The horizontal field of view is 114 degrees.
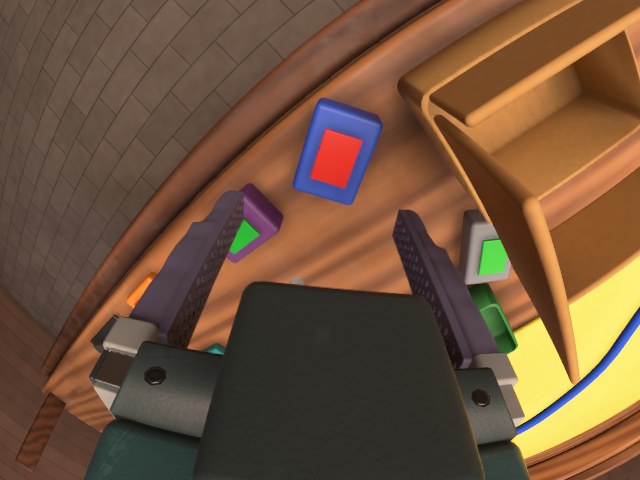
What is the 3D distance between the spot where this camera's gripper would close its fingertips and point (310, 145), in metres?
0.06

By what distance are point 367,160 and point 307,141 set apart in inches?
1.65

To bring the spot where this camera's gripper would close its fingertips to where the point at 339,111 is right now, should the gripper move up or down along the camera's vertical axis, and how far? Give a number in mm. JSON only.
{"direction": "up", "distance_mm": 67}

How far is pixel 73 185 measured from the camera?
108.2 centimetres

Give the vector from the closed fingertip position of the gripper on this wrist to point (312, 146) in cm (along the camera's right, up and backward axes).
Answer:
(-0.5, 4.8, -3.8)

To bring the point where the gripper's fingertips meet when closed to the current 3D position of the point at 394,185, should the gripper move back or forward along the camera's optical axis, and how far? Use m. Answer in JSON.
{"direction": "forward", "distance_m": 0.079}

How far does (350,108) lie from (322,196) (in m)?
0.07

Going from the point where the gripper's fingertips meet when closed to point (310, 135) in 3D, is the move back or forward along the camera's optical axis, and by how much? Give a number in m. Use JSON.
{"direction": "forward", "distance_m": 0.034}

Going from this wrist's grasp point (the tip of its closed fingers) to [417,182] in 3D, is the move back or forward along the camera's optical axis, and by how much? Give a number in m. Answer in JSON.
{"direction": "forward", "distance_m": 0.075}

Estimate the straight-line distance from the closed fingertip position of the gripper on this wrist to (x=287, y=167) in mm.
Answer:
91

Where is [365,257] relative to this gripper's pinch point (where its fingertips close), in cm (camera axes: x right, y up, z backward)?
(4.1, -3.0, -12.0)

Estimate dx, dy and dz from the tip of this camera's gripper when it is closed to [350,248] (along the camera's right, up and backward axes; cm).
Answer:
(2.7, -2.1, -11.5)

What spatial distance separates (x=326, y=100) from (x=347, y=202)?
73 millimetres

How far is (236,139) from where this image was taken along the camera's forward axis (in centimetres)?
29.4

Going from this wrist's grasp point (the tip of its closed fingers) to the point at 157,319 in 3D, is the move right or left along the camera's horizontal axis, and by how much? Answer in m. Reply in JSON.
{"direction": "left", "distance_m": 0.045}

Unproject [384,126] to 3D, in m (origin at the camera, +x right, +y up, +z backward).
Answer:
(0.047, 0.083, -0.221)

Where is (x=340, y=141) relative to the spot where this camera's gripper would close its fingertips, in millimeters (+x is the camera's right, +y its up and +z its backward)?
(13, 49, -30)

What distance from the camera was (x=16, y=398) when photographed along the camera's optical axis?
1322 millimetres

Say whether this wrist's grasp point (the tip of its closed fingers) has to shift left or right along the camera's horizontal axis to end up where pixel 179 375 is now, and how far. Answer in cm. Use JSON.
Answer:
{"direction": "left", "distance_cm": 2.8}

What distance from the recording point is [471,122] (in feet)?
0.25
